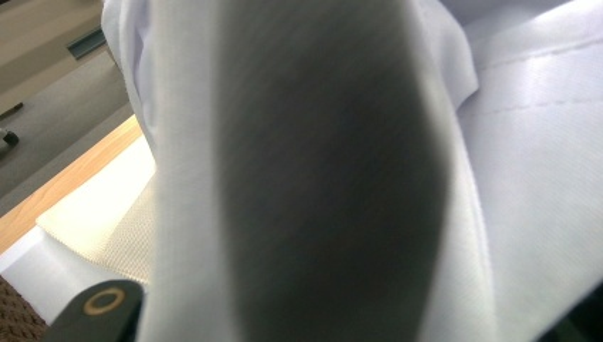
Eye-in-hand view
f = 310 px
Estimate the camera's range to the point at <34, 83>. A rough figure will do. 116 centimeters, roughly.
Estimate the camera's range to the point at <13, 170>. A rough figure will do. 136 centimeters, roughly.
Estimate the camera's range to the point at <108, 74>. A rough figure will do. 176 centimeters, roughly.
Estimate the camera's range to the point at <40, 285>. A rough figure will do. 33 centimeters, roughly.
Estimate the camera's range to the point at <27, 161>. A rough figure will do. 138 centimeters, roughly.
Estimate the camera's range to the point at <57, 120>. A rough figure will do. 155 centimeters, roughly.
